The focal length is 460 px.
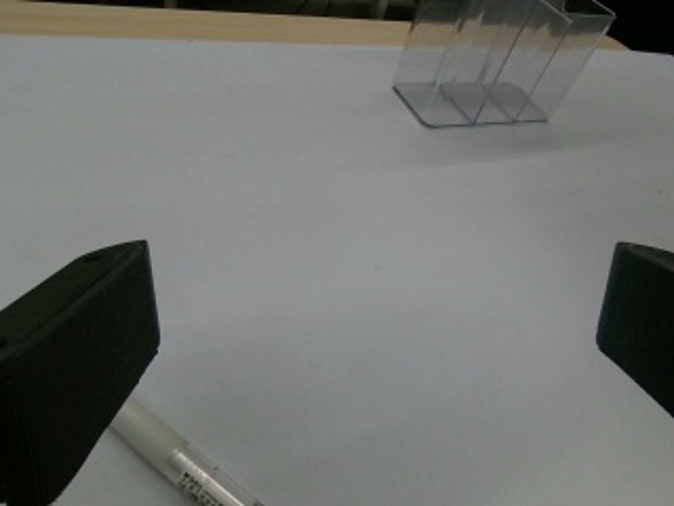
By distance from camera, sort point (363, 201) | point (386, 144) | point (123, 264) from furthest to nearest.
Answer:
point (386, 144)
point (363, 201)
point (123, 264)

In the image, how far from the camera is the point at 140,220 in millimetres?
221

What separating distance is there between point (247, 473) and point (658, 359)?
133mm

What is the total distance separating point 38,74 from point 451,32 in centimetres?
25.9

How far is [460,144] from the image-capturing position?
1.066ft

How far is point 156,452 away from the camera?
0.155 meters

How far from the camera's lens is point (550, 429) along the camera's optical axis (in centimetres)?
19.4

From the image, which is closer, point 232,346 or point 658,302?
point 658,302

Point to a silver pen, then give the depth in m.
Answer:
[182, 466], 0.152 m

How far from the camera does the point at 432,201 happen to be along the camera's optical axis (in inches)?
10.87

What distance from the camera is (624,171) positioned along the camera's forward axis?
34.9 centimetres

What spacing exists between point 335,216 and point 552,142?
0.210 metres

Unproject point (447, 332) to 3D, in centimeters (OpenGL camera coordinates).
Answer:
(5.2, -3.7, -21.6)

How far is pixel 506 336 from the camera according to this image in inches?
8.72

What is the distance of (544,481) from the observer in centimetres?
17.8

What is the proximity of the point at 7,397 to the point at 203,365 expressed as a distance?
0.131m

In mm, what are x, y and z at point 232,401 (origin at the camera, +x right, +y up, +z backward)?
(-40, -56, -175)

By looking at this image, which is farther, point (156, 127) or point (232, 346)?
point (156, 127)
